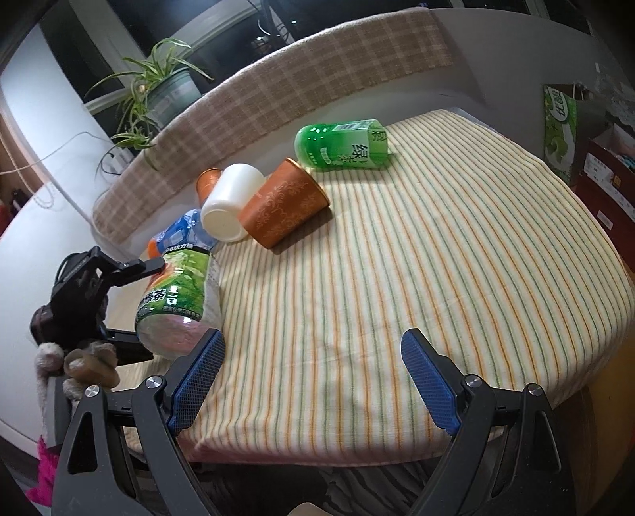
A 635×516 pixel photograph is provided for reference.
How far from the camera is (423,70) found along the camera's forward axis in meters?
0.306

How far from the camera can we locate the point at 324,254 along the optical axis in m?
0.235

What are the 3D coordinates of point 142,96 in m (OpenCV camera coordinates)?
(-0.342, -0.336, 0.310)

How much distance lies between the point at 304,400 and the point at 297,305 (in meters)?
0.085

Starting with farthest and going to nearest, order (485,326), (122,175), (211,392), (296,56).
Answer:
(122,175) → (296,56) → (211,392) → (485,326)

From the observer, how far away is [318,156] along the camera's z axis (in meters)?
0.305

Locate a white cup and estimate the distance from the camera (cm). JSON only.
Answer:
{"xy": [230, 206], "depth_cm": 28.0}

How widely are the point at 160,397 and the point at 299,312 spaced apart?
5.93 inches

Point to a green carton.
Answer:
(560,131)

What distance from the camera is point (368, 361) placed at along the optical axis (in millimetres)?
153

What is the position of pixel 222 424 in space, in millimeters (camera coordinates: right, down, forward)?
(-76, 135, 163)

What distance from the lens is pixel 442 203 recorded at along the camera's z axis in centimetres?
20.6

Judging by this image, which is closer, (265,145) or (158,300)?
(158,300)

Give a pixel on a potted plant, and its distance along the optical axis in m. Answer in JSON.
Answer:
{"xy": [158, 91], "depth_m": 0.380}

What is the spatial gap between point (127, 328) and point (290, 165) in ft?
1.320

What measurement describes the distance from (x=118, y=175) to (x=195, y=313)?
0.723 m

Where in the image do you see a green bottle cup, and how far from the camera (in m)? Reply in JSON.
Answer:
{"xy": [341, 146], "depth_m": 0.276}

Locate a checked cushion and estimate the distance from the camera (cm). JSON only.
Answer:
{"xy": [277, 87], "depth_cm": 33.7}

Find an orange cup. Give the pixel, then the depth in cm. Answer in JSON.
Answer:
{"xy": [286, 202], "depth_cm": 23.9}

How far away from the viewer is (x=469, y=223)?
178mm

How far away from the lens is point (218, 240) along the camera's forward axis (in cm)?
35.5

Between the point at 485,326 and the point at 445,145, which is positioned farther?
the point at 445,145

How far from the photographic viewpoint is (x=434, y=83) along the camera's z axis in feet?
1.067
